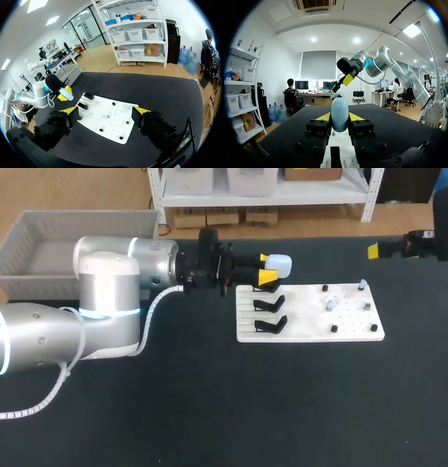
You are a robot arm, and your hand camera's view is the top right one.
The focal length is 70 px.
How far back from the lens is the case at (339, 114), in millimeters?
About 96 millimeters.
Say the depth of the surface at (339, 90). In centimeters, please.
Close to 283 centimeters.
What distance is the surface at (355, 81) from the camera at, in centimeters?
291 centimeters, roughly.
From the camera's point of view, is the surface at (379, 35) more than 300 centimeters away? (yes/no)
no
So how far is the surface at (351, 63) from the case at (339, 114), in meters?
approx 0.29 meters
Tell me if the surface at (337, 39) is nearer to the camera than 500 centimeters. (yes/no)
yes
